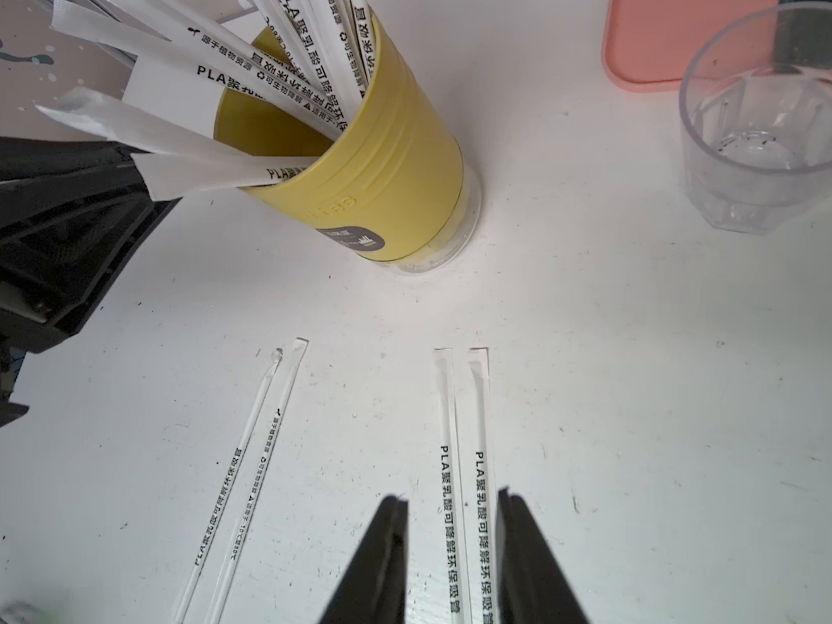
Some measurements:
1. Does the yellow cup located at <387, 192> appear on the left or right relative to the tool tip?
The answer is left.
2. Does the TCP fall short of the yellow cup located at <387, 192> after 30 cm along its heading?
no
